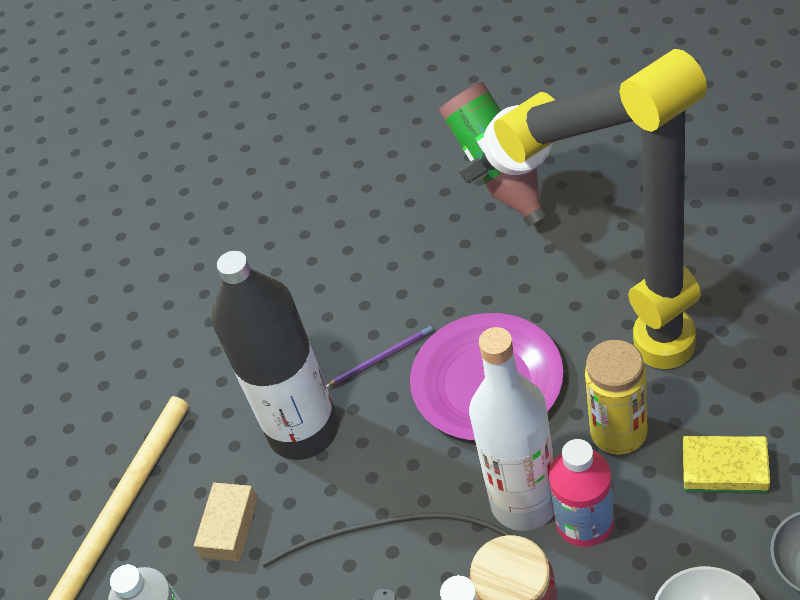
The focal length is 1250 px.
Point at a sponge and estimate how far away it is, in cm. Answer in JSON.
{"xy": [726, 464], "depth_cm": 133.3}
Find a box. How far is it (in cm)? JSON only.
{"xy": [226, 522], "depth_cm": 138.6}
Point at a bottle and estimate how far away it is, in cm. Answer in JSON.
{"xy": [470, 131], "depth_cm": 154.0}
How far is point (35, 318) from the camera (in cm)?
166.1
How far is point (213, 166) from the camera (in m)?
1.783
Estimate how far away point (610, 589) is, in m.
1.295
